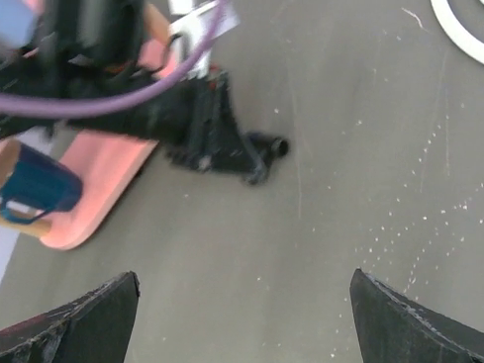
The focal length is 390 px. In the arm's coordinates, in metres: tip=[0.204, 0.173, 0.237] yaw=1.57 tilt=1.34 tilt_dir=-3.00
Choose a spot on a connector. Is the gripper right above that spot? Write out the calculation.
Connector: at (266, 151)
Where the gripper would land: (388, 348)
Gap right in the image ≈ -0.097 m
Gap up in the image ≈ 0.218 m
Image right, in the arm's axes = (cos(yaw), sin(yaw)) = (cos(1.57), sin(1.57)) = (0.001, 1.000)
Image up, in the arm's axes = (-sin(yaw), cos(yaw)) = (-1.000, 0.001)
Move = gap right * image right + gap up * image up = -0.097 * (0.001, 1.000) + 0.218 * (-1.000, 0.001) = (-0.218, -0.097) m
Goal = tip + move = (0.204, 0.173) + (-0.218, -0.097) = (-0.014, 0.076) m
Distance to move = sqrt((-0.218)^2 + (-0.097)^2) = 0.239 m
Lined up (within 0.02 m)? 0.239 >= 0.02, so no
